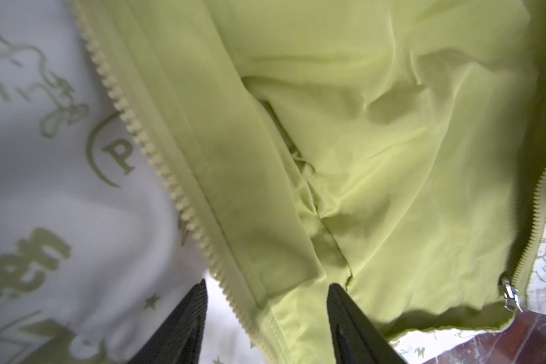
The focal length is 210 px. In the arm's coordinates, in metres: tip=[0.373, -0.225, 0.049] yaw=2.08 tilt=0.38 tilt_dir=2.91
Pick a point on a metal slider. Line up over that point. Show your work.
Metal slider: at (510, 293)
Spot straight below the gripper: (265, 297)
Offset right in the image ~ 0.251 m
Offset up in the image ~ -0.075 m
Image right, in the arm's axes = (cos(yaw), sin(yaw)) = (cos(2.08), sin(2.08)) = (-0.487, 0.873)
Image up, in the arm's axes = (-sin(yaw), cos(yaw)) = (-0.873, -0.487)
Move = offset right * image right + offset up * image up = 0.251 * (-0.487, 0.873) + (-0.075) * (-0.873, -0.487) = (-0.057, 0.256) m
Target = tip + move = (0.373, -0.225) + (-0.057, 0.256) = (0.316, 0.031) m
Length of the move = sqrt((-0.057)**2 + 0.256**2) = 0.262 m
Already lined up (within 0.02 m)? 0.262 >= 0.02, so no
